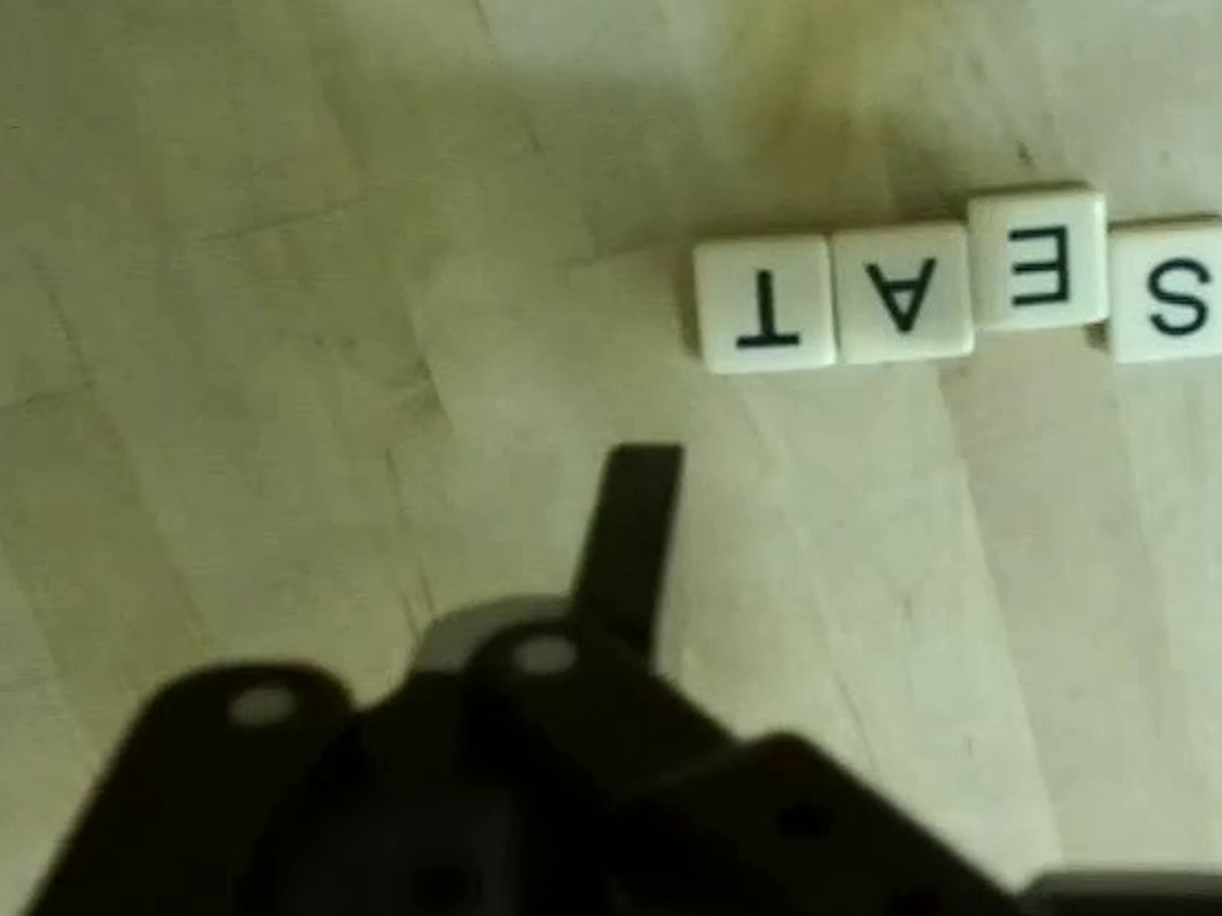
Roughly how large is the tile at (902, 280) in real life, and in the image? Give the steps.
Real size ~ 1.9 cm
Edge pixels: (898, 227), (909, 360)
Size in the image = sqrt((909 - 898)**2 + (360 - 227)**2) = 133 px
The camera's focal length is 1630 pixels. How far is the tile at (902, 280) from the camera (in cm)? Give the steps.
Distance = focal length * real size / size in the image = 1630 * 1.9 / 133 = 23.3 cm
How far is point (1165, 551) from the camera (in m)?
0.242
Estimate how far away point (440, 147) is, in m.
0.220
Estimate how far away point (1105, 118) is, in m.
0.220
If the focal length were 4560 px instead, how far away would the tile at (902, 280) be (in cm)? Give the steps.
Distance = focal length * real size / size in the image = 4560 * 1.9 / 133 = 65.1 cm
